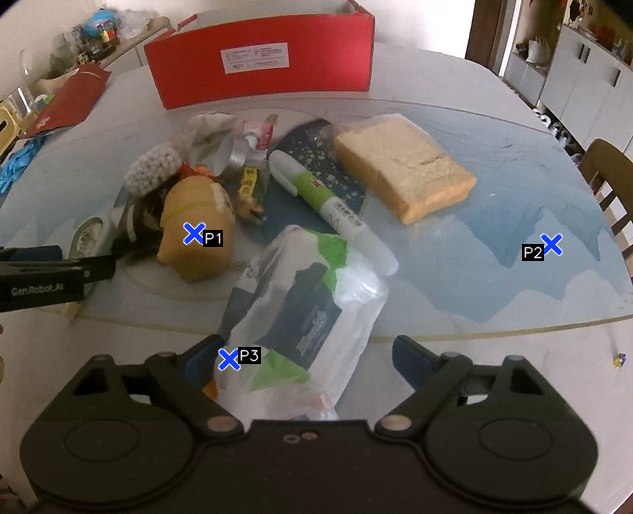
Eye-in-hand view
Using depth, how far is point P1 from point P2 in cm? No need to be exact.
Approx. 28 cm.
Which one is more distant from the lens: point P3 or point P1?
Point P1.
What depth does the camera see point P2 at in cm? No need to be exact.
Approx. 20 cm.
